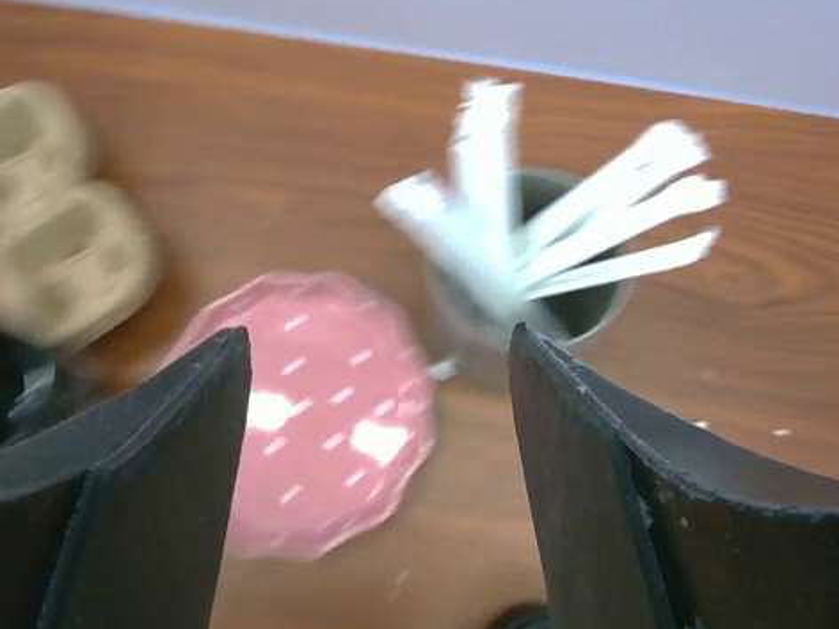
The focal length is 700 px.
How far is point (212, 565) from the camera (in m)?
0.124
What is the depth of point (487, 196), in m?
0.378
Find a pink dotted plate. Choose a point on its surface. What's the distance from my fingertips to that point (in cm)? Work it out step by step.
Where the fingertips would meet: pixel (377, 342), depth ≈ 14.9 cm
Pink dotted plate: pixel (340, 411), depth ≈ 50.4 cm
Ahead = object depth - fingertip depth = 50.4 - 14.9 = 35.5 cm
Right of the fingertips ≈ -3.0 cm
Down from the fingertips ≈ 9.2 cm
Total distance = √(ahead² + right² + down²) = √(35.5² + (-3.0)² + 9.2²) = 36.8 cm
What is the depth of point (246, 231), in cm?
56.6
